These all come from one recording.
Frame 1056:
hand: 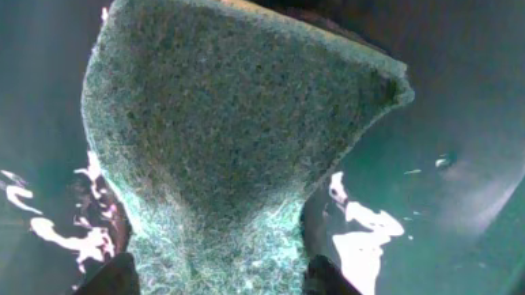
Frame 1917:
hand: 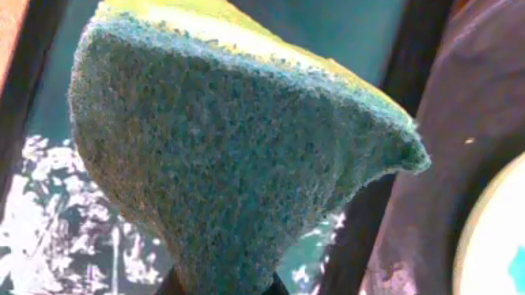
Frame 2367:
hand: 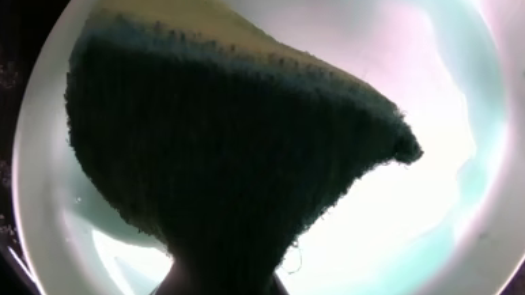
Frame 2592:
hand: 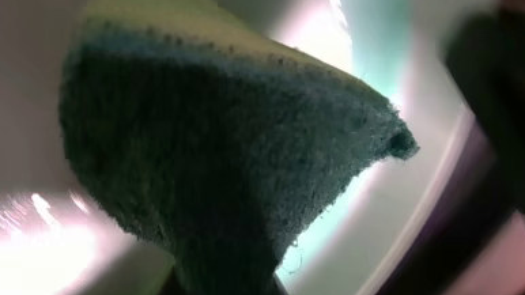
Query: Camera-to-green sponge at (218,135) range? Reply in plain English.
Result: It's roughly 0.069 meters from the lens.
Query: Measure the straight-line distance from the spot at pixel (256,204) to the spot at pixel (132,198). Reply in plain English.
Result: Roughly 0.022 meters.
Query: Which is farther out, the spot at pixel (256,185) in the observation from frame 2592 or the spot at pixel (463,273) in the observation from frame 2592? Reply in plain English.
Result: The farther one is the spot at pixel (463,273) in the observation from frame 2592.
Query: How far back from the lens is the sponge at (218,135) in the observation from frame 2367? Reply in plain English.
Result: That's 0.074 meters.
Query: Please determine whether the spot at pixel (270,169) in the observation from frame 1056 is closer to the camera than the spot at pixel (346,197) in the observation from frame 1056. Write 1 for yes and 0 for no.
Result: 1
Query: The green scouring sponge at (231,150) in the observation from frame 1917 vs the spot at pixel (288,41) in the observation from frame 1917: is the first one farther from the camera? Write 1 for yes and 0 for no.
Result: 0
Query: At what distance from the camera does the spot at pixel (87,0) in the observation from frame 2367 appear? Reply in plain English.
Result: Approximately 0.118 meters.
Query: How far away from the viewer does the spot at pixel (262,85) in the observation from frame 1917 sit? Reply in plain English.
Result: Looks like 0.066 meters.
